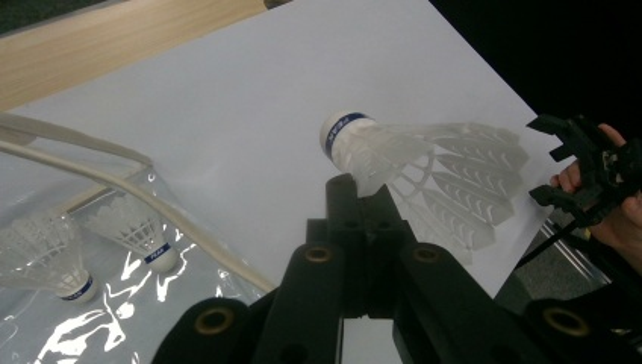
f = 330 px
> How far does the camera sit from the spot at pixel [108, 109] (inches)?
Close to 13.9 inches.
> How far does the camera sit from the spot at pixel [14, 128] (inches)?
Close to 6.7 inches.
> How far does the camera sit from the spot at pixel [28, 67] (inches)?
Close to 14.1 inches.
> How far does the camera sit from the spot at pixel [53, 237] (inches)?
Close to 10.0 inches.
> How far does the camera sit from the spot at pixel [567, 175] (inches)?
Close to 16.6 inches.
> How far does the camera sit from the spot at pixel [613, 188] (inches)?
Close to 14.8 inches.
